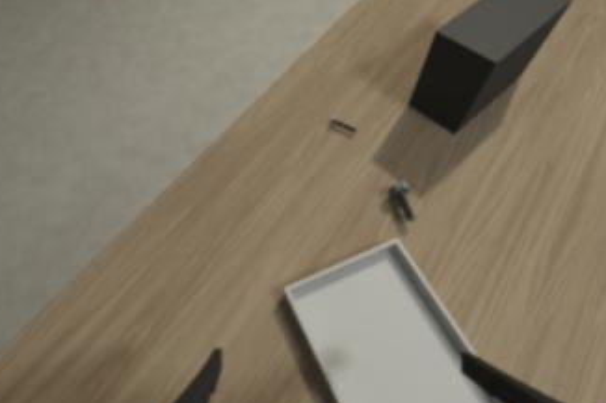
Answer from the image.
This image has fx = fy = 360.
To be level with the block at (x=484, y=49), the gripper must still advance 0.085 m.
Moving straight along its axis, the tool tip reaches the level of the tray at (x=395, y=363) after 0.055 m.
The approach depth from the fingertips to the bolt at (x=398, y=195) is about 0.102 m.
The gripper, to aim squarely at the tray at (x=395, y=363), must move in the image down.
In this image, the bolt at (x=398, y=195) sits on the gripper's right.
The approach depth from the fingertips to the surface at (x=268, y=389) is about 0.055 m.
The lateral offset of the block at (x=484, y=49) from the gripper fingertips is 0.108 m right.
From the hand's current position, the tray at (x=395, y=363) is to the right.
